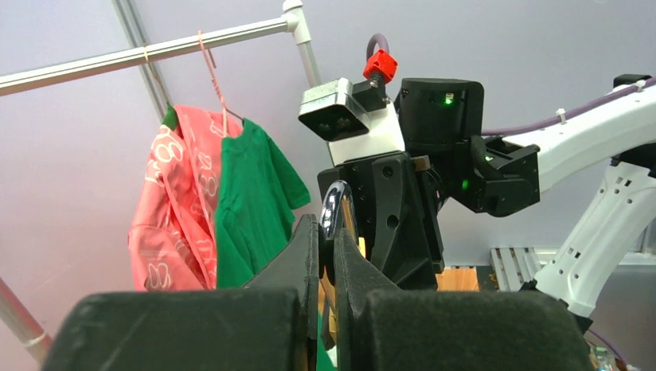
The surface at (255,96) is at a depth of 30.3 inches.
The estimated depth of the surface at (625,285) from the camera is 23.4 inches.
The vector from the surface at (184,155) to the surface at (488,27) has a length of 21.1 inches.
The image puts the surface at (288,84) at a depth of 29.0 inches.
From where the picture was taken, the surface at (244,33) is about 20.0 inches away.
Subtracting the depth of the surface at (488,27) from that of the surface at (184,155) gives -6.7 inches.
